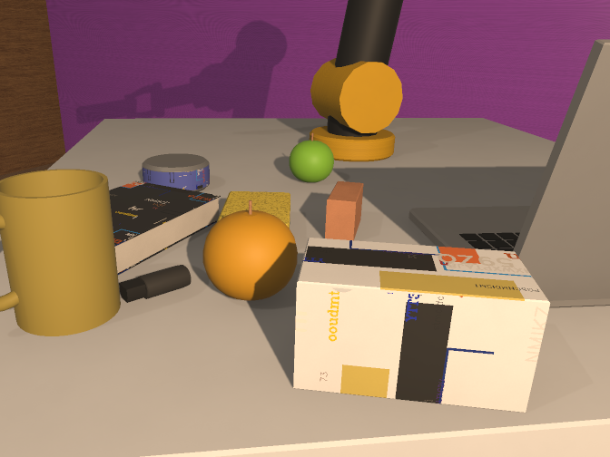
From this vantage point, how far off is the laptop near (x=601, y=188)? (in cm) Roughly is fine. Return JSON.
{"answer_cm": 35}
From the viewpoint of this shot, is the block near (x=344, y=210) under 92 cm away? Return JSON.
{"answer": true}
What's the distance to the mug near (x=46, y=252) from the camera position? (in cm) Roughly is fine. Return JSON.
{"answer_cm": 32}
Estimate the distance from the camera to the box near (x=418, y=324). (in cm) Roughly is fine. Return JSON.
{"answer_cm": 28}
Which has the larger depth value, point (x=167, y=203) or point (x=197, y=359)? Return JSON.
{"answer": "point (x=167, y=203)"}
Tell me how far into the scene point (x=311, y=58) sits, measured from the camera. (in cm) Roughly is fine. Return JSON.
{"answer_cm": 285}
